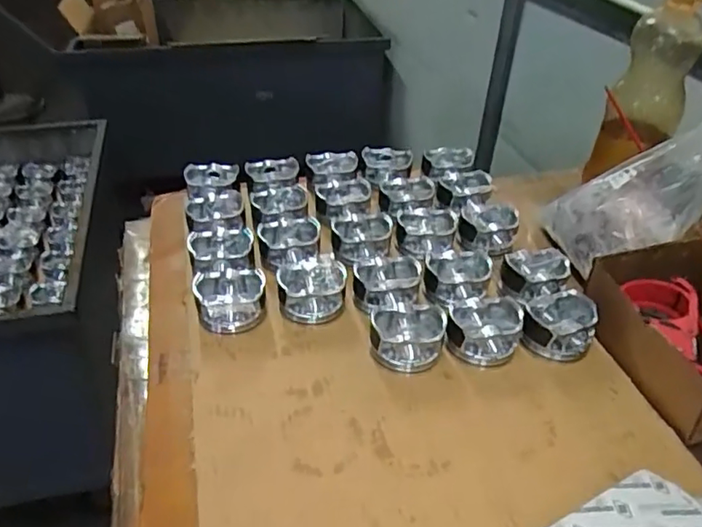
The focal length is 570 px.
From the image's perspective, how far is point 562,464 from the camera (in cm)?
55.7

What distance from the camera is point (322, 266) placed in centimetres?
70.2

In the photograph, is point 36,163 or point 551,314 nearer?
point 551,314

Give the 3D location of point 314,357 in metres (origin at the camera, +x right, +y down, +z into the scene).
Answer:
(-0.041, 0.107, 0.650)

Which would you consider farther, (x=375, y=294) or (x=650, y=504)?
(x=375, y=294)

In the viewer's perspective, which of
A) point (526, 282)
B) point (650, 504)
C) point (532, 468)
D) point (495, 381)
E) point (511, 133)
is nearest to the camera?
point (650, 504)

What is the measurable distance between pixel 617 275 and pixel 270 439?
1.468ft

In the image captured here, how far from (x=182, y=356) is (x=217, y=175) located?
337 millimetres

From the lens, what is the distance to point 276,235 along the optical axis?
30.30 inches

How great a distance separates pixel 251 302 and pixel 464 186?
16.15 inches

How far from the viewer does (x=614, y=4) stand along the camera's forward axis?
120.3 cm

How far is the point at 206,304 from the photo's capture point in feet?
2.109

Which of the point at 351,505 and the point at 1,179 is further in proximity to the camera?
the point at 1,179

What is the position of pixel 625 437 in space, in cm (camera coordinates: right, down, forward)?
(27.6, 17.5, 58.3)

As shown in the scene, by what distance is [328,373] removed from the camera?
2.069ft

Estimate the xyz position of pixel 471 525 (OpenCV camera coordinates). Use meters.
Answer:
(0.104, 0.227, 0.497)

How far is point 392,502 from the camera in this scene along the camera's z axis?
0.508m

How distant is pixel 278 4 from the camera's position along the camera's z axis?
84.52 inches

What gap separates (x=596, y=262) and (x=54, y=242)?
1.033 m

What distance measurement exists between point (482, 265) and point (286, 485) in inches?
14.29

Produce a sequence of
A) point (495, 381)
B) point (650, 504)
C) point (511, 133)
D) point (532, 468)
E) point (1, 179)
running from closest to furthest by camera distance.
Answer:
point (650, 504)
point (532, 468)
point (495, 381)
point (1, 179)
point (511, 133)

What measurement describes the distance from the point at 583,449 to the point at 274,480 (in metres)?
0.304

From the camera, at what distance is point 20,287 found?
3.474 ft
